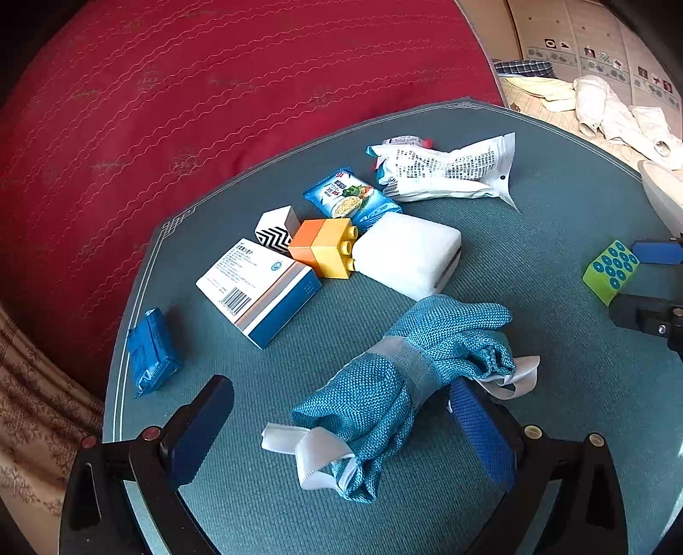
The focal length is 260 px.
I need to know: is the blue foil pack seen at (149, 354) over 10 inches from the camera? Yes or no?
no
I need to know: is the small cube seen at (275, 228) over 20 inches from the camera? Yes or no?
no
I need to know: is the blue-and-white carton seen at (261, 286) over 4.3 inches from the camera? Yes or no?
yes
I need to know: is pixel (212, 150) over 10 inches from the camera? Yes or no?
yes
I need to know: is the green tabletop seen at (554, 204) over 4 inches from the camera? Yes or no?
yes
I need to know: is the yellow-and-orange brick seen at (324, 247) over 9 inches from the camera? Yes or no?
no
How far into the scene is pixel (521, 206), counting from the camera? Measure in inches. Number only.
7.5
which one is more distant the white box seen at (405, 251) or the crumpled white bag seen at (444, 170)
crumpled white bag
